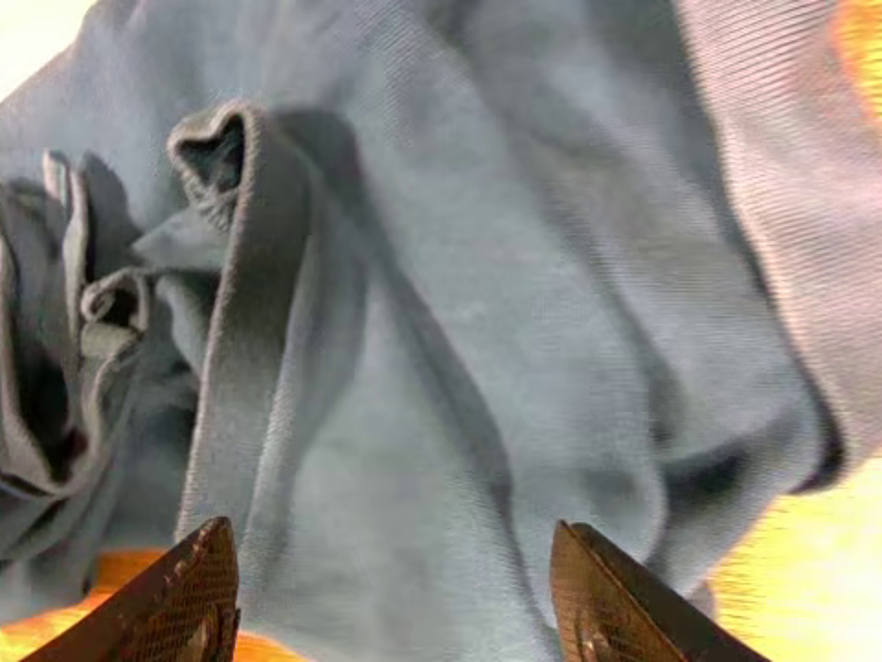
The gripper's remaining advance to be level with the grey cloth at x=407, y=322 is 6.9 centimetres.
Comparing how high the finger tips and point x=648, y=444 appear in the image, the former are lower.
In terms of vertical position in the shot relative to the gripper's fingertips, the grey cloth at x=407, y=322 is further up.
